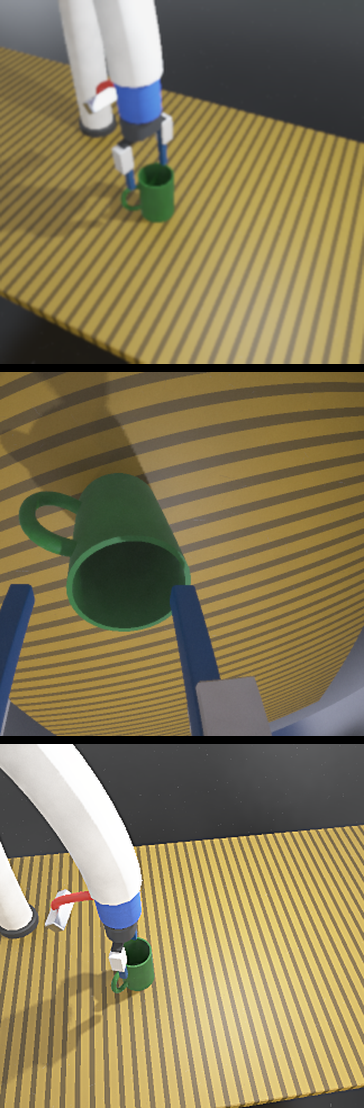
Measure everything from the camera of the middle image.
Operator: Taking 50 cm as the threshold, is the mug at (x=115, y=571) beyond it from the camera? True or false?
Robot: false
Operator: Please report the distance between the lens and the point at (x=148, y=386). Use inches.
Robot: ~6.7 in
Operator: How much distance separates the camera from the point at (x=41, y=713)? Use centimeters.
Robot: ~38.1 cm
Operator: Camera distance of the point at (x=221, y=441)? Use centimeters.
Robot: ~20.9 cm
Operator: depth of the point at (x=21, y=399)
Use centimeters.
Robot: ~14.9 cm
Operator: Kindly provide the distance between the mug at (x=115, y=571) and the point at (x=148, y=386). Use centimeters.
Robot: ~13.8 cm
